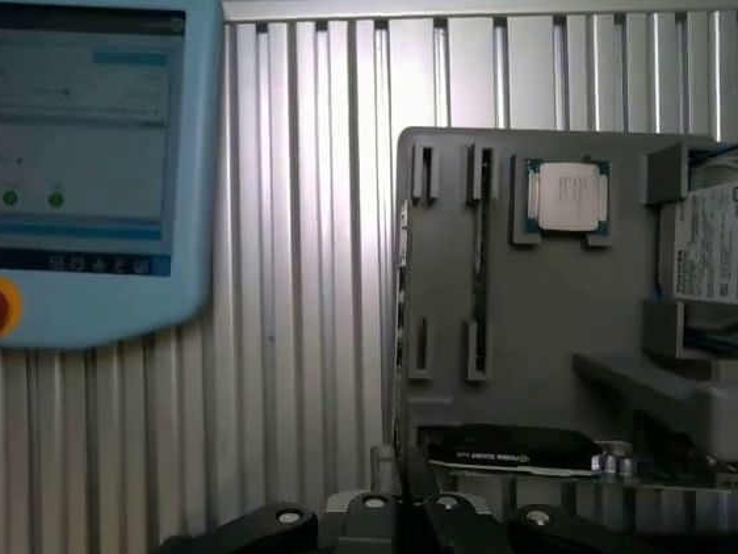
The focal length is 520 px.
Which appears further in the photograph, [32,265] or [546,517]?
[32,265]

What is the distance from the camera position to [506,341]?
0.338m

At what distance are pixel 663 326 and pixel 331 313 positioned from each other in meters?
0.206

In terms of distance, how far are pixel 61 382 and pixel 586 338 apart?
1.155 ft

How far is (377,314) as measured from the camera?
34.6cm

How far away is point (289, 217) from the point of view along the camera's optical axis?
0.345m

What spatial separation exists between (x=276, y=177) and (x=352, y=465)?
7.84 inches

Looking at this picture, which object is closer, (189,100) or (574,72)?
(189,100)

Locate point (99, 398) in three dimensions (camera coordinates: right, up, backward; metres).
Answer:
(-0.182, -0.082, -0.344)

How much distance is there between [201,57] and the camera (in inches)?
12.15

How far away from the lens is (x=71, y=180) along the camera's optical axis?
311 millimetres

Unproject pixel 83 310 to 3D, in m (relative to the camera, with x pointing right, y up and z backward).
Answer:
(-0.171, -0.020, -0.304)

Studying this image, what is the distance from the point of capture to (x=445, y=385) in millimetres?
337

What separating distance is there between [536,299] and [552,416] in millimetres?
77

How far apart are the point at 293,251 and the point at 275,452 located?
0.444 ft

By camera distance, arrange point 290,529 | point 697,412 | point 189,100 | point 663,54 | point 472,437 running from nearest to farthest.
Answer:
point 290,529 < point 697,412 < point 472,437 < point 189,100 < point 663,54

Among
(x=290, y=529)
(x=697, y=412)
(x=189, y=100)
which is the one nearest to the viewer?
(x=290, y=529)

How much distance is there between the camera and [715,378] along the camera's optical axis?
34.5 centimetres

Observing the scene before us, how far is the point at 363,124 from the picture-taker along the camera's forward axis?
344 millimetres

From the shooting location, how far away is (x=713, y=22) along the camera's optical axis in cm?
34.6

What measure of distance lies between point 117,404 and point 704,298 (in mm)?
367

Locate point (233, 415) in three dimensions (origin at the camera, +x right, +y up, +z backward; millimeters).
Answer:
(-91, -93, -345)

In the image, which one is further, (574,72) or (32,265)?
(574,72)
